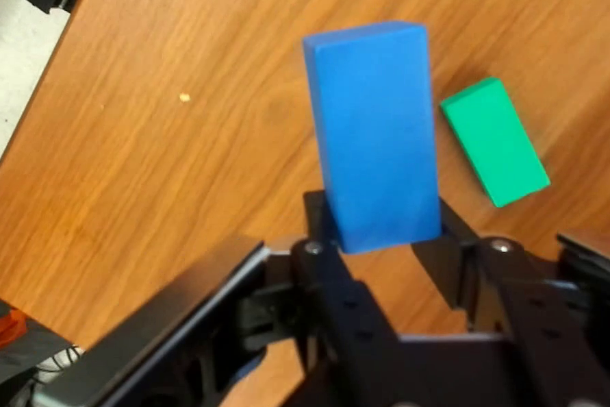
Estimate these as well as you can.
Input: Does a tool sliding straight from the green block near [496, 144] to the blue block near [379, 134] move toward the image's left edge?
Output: yes
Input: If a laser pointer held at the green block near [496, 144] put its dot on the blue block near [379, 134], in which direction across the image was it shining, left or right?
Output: left
